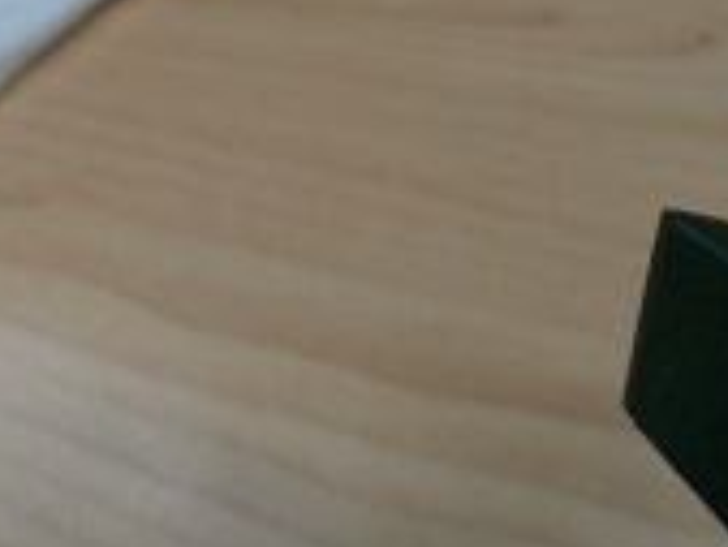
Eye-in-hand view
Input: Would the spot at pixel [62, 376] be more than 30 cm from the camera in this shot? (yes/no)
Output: No.
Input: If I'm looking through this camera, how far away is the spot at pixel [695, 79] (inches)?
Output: 8.3 in.
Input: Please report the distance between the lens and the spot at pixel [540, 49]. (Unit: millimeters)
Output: 217 mm.
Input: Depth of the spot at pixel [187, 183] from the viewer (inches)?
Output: 7.2 in.
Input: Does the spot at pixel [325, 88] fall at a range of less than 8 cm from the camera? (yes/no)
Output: No.
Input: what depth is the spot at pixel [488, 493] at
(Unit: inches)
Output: 5.6 in.
